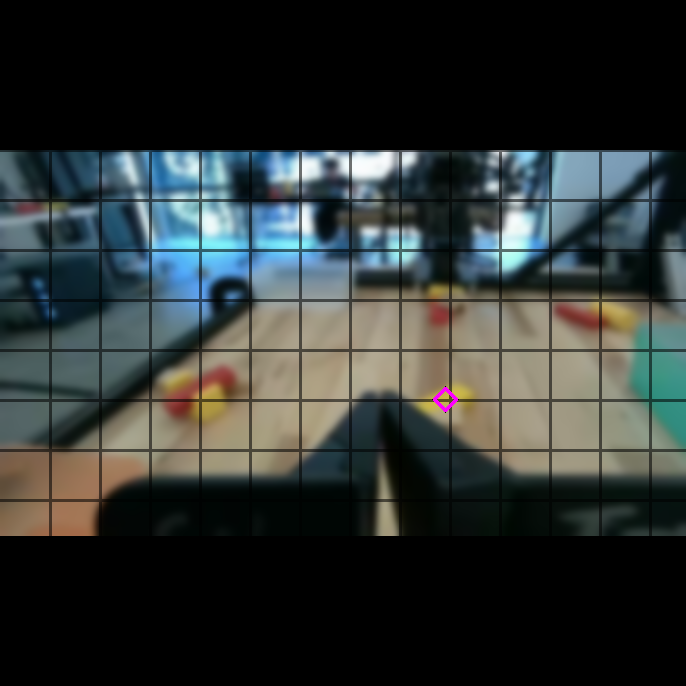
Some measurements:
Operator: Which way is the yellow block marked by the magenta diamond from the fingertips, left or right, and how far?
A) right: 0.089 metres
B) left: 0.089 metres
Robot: A)
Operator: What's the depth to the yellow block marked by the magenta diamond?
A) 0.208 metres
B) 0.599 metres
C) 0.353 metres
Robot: C)
